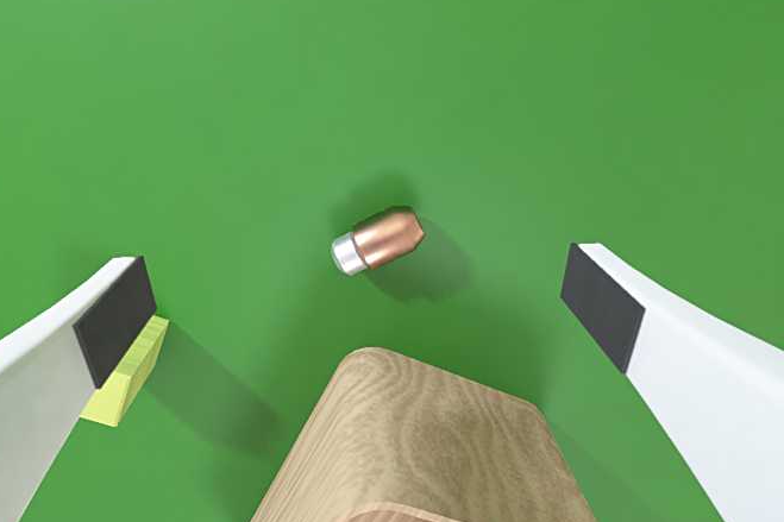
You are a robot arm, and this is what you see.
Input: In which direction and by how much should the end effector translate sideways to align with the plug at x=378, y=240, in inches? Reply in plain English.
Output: The left/right displacement of the plug at x=378, y=240 relative to the tool tip is 0.4 in right.
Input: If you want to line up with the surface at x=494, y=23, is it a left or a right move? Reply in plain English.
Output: From the hand's current position, the surface at x=494, y=23 is to the right.
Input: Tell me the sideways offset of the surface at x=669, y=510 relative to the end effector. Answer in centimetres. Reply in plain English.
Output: Seen from the wrist camera, the surface at x=669, y=510 is offset from the fingertips by 21.0 cm right.
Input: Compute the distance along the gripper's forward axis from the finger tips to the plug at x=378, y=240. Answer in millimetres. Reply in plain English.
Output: In the gripper's forward direction, the gap from the tips to the plug at x=378, y=240 measures 68 mm.
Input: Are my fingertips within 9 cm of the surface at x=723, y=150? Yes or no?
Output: No.
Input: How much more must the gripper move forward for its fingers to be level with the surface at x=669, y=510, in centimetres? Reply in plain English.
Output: The along-axis distance from the fingertips to the surface at x=669, y=510 works out to 8.3 cm.
